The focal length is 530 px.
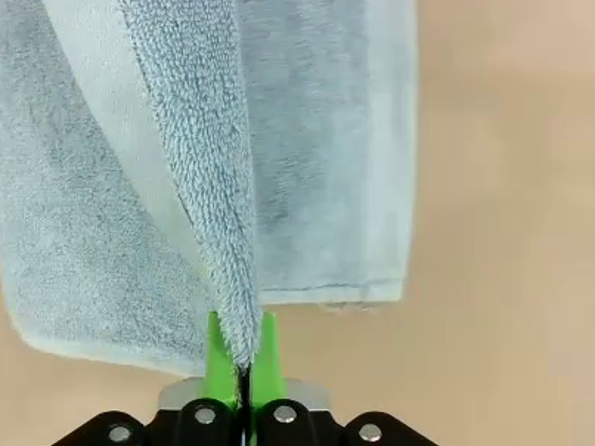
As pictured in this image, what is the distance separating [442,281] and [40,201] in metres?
0.18

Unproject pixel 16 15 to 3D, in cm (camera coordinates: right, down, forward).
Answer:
(-10.9, -8.2, 17.9)

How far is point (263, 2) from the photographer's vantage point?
0.19 m

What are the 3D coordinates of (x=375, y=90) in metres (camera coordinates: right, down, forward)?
(0.031, -0.050, 0.200)

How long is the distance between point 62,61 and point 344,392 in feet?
0.63

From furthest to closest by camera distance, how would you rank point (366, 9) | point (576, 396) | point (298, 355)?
point (576, 396) → point (298, 355) → point (366, 9)

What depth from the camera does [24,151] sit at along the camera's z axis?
19.7cm

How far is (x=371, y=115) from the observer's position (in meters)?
0.20

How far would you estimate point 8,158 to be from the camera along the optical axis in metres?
0.20

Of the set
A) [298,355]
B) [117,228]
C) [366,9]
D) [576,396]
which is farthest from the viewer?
[576,396]

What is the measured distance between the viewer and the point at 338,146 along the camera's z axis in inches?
8.13

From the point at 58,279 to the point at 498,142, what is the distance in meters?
0.20

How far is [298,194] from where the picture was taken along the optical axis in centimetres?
21.2

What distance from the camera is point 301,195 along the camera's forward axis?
8.35 inches

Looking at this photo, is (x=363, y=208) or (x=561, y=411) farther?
(x=561, y=411)

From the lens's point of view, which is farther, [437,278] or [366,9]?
[437,278]

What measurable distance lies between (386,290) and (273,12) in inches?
4.88

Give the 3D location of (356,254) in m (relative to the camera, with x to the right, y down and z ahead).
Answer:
(0.025, 0.013, 0.222)

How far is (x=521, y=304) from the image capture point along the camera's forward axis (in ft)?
0.78

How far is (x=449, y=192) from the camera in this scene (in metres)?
0.22

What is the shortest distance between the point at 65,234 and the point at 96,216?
1.7cm

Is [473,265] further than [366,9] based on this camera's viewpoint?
Yes

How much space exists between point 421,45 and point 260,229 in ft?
0.32
